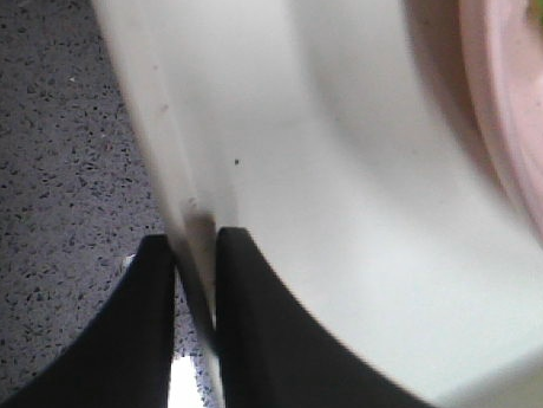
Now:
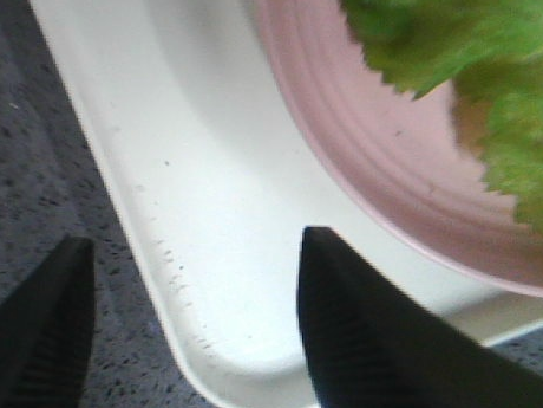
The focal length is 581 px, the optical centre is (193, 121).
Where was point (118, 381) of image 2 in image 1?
[37, 291]
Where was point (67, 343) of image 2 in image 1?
on the gripper
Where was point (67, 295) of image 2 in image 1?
on the gripper
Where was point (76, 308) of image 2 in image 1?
on the gripper
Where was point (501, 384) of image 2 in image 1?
on the gripper
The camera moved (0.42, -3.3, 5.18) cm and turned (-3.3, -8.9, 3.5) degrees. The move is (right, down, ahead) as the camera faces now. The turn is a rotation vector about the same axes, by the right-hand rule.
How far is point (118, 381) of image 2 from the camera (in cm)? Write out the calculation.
Same point in image 1: (37, 291)
Lens distortion: small
Corrected for the turn = (37, 291) rotated by (3.3, 8.9, -3.5) degrees = (141, 257)
Parallax in y = 257 − 381 = -124 px
Pixels from centre = 257 − 121 = 136 px
Depth = (focal length × move down − pixels from centre × move ahead) ÷ parallax = (581 × (-3.3) − 136 × 5.18) ÷ (-124) = (-1917.3 − 704.48) ÷ (-124) = -2621.78 ÷ (-124) = 21.1 cm
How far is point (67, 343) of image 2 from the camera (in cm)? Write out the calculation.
Same point in image 1: it moves with the camera, so can't triangulate
Depth by eye ≈ 10.0 cm
